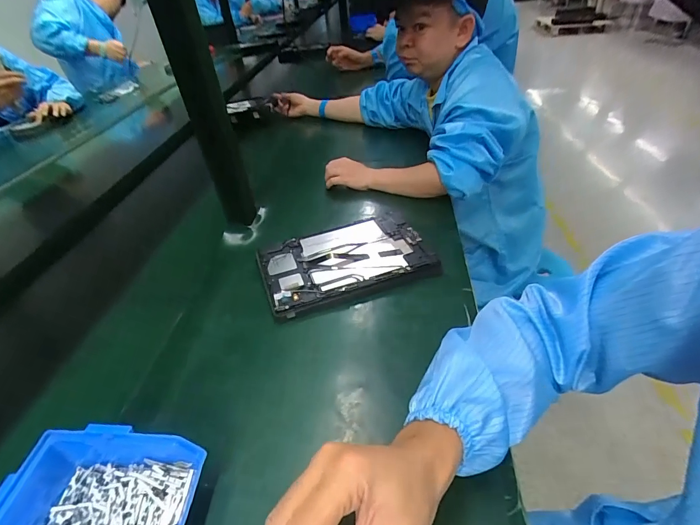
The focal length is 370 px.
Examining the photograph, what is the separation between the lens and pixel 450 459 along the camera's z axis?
10.68 inches

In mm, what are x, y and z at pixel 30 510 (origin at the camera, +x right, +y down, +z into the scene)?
(-263, 204, 298)

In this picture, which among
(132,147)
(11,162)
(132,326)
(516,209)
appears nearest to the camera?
(132,326)

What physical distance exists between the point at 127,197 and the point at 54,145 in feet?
2.52

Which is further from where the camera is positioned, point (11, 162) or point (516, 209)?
point (11, 162)

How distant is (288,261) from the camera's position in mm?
541

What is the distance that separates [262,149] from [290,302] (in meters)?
0.70

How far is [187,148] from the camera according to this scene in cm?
69.9

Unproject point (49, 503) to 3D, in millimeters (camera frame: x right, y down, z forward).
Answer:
(-255, 204, 308)

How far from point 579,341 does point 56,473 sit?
0.47m

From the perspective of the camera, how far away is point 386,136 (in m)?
0.93

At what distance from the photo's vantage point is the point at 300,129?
39.58 inches

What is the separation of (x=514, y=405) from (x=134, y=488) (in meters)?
0.33

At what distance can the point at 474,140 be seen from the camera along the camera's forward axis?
0.61 meters

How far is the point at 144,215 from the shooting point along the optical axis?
800 millimetres

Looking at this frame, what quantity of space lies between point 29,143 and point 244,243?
111.1 centimetres

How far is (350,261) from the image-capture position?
0.54 m

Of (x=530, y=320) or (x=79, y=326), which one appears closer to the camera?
(x=530, y=320)

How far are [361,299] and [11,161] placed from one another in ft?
4.54

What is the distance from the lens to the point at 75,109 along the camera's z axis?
1.30 metres

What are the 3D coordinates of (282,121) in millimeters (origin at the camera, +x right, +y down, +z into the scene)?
(-188, -391, 1018)

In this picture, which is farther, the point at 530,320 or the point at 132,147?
the point at 132,147

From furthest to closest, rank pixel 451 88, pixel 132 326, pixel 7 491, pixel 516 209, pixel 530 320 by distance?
pixel 516 209 → pixel 451 88 → pixel 132 326 → pixel 530 320 → pixel 7 491
